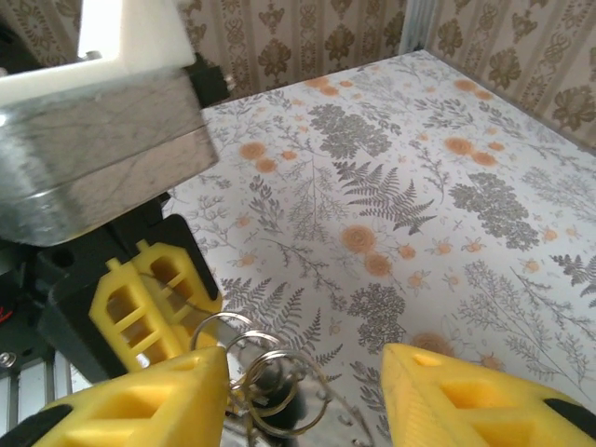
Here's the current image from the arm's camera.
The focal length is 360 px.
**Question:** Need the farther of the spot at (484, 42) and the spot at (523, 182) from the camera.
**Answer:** The spot at (484, 42)

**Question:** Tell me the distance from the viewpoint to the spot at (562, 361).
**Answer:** 33.2 centimetres

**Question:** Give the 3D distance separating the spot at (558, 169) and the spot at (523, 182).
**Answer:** 6.3 centimetres

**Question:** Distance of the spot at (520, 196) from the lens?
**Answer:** 46.9 centimetres

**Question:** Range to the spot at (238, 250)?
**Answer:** 42.2 centimetres

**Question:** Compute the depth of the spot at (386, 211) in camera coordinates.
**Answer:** 45.6 centimetres

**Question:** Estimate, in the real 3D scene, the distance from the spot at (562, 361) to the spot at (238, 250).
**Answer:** 34.1 centimetres

